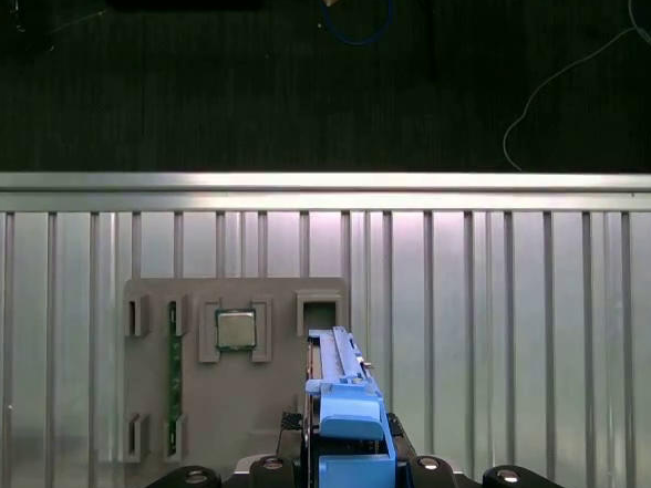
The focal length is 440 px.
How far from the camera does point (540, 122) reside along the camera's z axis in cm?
128.9

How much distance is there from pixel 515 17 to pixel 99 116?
1.245 meters

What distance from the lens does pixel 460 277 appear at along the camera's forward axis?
42.5 centimetres

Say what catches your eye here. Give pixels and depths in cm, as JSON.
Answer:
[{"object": "chip", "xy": [236, 328], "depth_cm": 39.1}, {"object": "green strip", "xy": [173, 357], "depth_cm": 38.8}]

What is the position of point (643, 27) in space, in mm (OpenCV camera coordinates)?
(958, -653, 1319)

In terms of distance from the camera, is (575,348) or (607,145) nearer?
(575,348)

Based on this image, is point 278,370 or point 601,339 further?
point 601,339

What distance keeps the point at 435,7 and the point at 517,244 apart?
109.7 centimetres

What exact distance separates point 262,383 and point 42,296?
0.222 m

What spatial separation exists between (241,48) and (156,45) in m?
0.244

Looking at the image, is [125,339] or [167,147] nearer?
[125,339]

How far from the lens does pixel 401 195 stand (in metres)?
0.424

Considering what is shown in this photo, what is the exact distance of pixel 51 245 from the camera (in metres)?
0.404

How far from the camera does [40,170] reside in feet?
4.000

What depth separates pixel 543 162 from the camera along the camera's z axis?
1.291 meters

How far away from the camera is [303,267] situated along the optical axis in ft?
1.365

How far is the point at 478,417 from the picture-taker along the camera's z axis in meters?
0.422

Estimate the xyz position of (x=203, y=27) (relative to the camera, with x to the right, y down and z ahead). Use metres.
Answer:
(-0.352, -0.624, 1.244)
